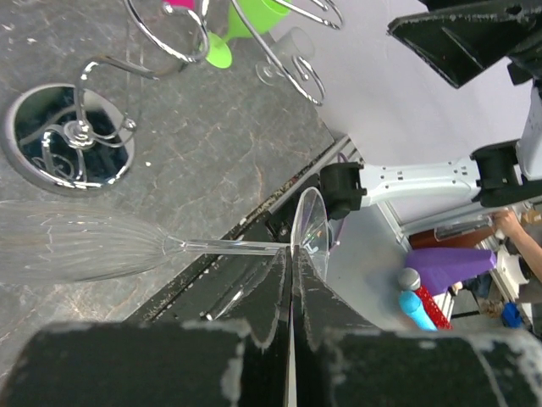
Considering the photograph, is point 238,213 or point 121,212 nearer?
point 121,212

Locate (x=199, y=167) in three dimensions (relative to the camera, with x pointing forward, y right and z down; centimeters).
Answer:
(59.4, -11.3, -5.7)

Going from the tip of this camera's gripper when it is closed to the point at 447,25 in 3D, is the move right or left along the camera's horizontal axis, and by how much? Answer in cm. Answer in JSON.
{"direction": "right", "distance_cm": 11.6}

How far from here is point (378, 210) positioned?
911 mm

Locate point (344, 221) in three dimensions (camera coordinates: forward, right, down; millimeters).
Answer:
(799, 162, 40)

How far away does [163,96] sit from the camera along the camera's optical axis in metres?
0.590

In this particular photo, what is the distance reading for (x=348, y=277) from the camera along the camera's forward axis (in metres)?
0.750

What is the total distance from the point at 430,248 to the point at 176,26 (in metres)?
0.767

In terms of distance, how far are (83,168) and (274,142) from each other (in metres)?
0.369

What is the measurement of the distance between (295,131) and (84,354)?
780 mm

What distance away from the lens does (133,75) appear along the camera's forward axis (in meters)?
0.565

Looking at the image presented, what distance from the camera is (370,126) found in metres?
0.883

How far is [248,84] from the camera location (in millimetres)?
735

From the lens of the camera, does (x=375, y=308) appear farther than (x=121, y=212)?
Yes

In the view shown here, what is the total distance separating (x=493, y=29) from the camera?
0.824 ft

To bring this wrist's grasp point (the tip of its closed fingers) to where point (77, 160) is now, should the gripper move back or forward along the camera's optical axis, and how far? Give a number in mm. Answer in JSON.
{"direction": "forward", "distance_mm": 309}

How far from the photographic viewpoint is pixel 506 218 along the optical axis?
136.7cm

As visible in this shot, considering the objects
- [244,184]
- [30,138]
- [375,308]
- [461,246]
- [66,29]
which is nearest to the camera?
[30,138]

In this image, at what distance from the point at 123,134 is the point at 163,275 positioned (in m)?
0.195

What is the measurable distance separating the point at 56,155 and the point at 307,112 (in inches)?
21.37

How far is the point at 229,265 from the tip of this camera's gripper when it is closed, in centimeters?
43.6

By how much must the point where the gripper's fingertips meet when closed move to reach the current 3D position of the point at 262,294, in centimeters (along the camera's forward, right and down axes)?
(-5.7, -1.1, 0.4)

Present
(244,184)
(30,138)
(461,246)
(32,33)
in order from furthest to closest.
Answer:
(461,246) > (244,184) > (32,33) > (30,138)

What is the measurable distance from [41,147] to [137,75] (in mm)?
195

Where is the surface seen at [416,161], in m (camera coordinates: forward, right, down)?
(0.865, 0.353, -0.102)

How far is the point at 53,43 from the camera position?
0.500 meters

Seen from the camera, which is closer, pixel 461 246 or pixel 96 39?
pixel 96 39
